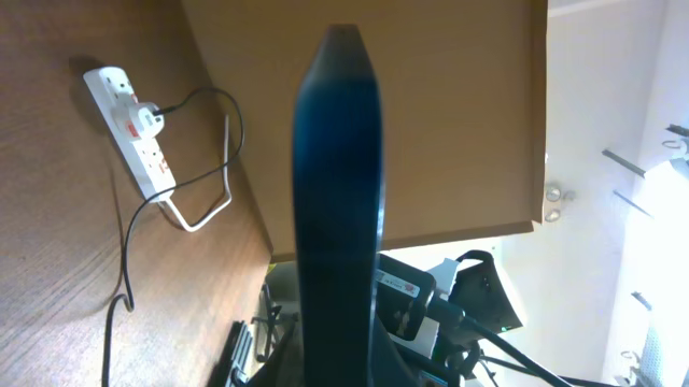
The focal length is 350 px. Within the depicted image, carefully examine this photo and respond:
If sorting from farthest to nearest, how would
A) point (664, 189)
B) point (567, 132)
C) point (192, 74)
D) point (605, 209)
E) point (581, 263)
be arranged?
point (581, 263)
point (605, 209)
point (567, 132)
point (664, 189)
point (192, 74)

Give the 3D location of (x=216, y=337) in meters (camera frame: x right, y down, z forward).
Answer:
(-0.250, 0.278, 0.676)

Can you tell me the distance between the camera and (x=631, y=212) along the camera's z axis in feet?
8.408

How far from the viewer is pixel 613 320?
2804 millimetres

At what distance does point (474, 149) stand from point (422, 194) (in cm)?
17.6

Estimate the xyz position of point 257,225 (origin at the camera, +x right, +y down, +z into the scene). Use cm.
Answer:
(-25.0, 8.9, 99.4)

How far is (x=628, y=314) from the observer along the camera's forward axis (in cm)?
258.9

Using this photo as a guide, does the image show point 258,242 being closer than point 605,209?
Yes

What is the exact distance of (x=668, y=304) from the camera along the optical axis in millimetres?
2124

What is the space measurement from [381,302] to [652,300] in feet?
9.776

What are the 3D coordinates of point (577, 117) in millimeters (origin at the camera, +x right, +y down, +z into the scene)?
(1586, -523, 2366)

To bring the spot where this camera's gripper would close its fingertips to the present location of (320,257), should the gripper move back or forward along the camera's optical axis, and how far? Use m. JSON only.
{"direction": "back", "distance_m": 0.036}

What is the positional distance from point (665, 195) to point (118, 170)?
278.2cm

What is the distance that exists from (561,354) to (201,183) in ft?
12.143

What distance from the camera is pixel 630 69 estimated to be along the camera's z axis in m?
2.218

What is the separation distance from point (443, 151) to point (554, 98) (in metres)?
1.895

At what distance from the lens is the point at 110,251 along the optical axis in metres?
0.464

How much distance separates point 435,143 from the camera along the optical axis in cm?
89.5

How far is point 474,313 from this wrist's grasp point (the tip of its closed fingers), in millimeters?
208

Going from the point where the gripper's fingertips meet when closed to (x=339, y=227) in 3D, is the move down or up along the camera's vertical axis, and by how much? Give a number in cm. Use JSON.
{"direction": "up", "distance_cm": 2.8}

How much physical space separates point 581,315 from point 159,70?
3608mm

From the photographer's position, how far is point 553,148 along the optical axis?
2464mm

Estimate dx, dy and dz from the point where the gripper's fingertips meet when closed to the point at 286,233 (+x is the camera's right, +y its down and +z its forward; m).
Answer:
(-0.177, 0.087, 0.964)

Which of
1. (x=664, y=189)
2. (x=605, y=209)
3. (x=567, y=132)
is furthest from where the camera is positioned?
(x=605, y=209)

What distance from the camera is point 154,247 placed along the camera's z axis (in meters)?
0.550

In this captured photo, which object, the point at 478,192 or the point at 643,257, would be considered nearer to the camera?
the point at 478,192
